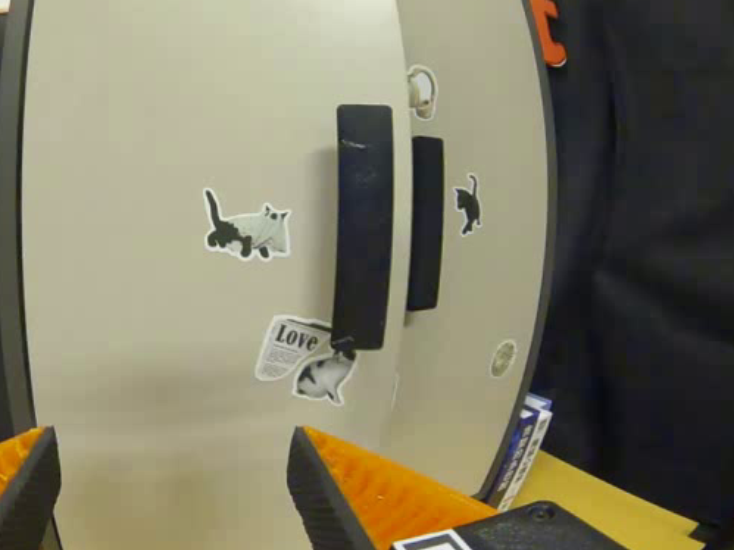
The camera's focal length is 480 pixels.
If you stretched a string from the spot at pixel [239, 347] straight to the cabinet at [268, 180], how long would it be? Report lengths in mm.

Around 113mm, point to point.

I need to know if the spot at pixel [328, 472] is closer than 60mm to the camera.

No.

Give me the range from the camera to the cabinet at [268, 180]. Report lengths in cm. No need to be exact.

Estimated at 25cm.

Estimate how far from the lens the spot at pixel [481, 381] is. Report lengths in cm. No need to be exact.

It's roughly 59cm from the lens.

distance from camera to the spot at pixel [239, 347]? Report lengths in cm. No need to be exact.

Around 27cm.

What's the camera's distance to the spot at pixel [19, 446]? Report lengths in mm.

104mm or so.

